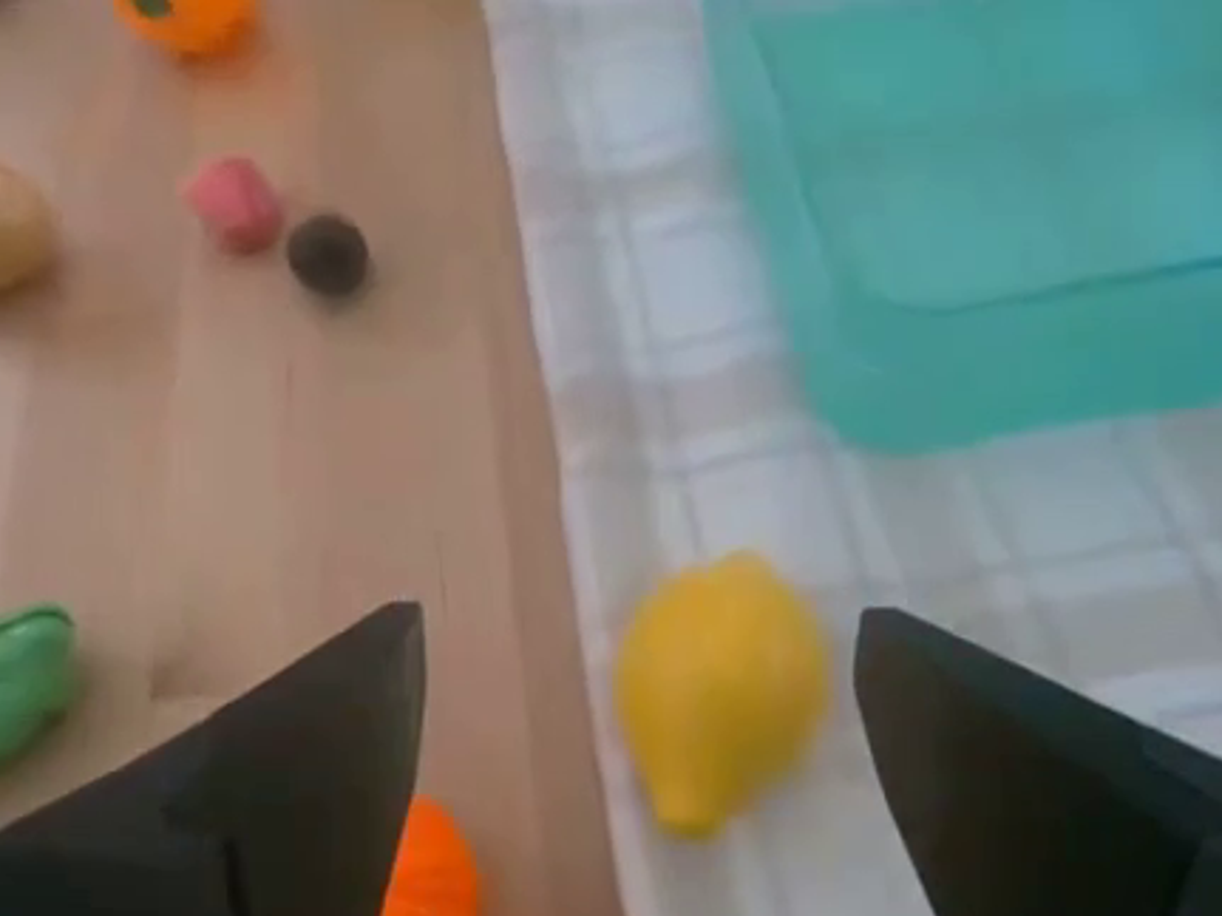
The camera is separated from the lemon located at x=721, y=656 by 0.176 m.
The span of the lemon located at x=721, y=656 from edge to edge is 0.041 m.
